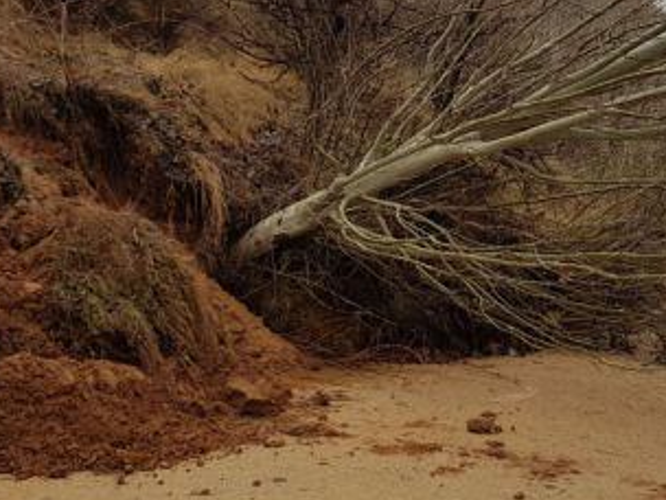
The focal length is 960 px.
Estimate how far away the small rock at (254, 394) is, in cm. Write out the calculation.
Opposite edges: (225, 395), (292, 399)
Real size ~ 29.1 cm
Size in pixels = sqrt((292 - 225)**2 + (399 - 395)**2) = 67 px
Distance = focal length * real size / size in pixels = 960 * 29.1 / 67 = 417.0 cm
